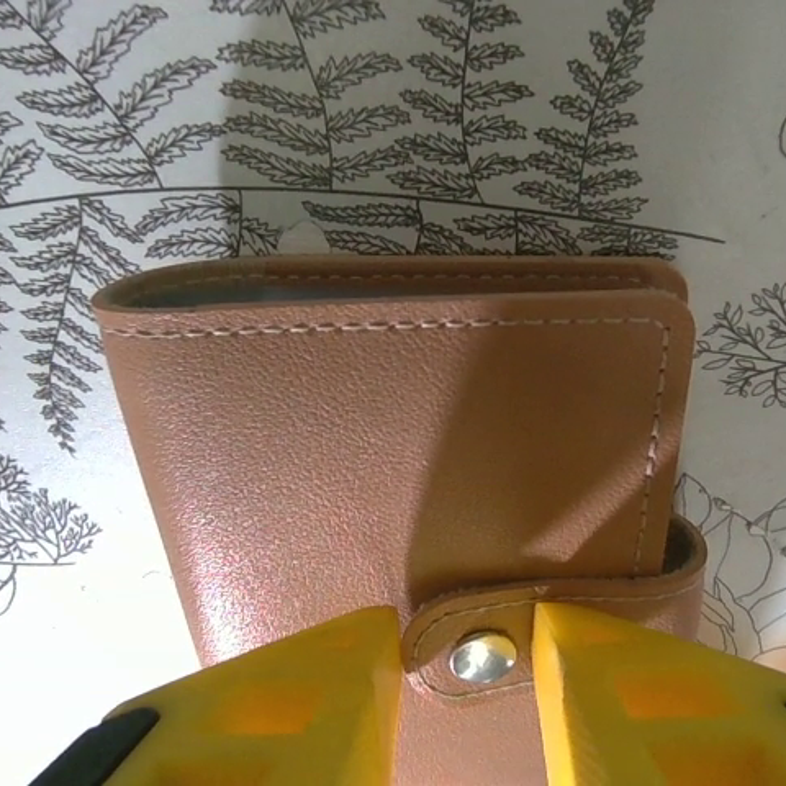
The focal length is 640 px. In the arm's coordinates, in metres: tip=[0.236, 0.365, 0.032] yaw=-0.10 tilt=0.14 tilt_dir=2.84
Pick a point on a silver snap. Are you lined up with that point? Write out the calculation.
Silver snap: at (482, 659)
Going straight down, the gripper lands at: (469, 636)
Error right in the image ≈ 0.002 m
Error up in the image ≈ -0.001 m
Image right, in the arm's axes = (cos(yaw), sin(yaw)) = (cos(-0.10), sin(-0.10)) = (0.995, -0.100)
Image up, in the arm's axes = (-sin(yaw), cos(yaw)) = (0.100, 0.995)
Move = error right × image right + error up × image up = 0.002 × (0.995, -0.100) + (-0.001) × (0.100, 0.995) = (0.002, -0.001) m
Goal = tip + move = (0.236, 0.365) + (0.002, -0.001) = (0.238, 0.364) m
Length of the move = √(0.002² + (-0.001)²) = 0.002 m
Lined up (within 0.02 m)? 0.002 < 0.02, so yes
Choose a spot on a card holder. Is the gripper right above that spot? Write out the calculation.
Card holder: at (410, 442)
Going straight down, the gripper lands at: (469, 636)
Error right in the image ≈ -0.007 m
Error up in the image ≈ 0.032 m
Image right, in the arm's axes = (cos(yaw), sin(yaw)) = (cos(-0.10), sin(-0.10)) = (0.995, -0.100)
Image up, in the arm's axes = (-sin(yaw), cos(yaw)) = (0.100, 0.995)
Move = error right × image right + error up × image up = -0.007 × (0.995, -0.100) + 0.032 × (0.100, 0.995) = (-0.004, 0.033) m
Goal = tip + move = (0.236, 0.365) + (-0.004, 0.033) = (0.232, 0.398) m
Length of the move = √((-0.004)² + 0.033²) = 0.033 m
Lined up (within 0.02 m)? 0.033 ≥ 0.02, so no
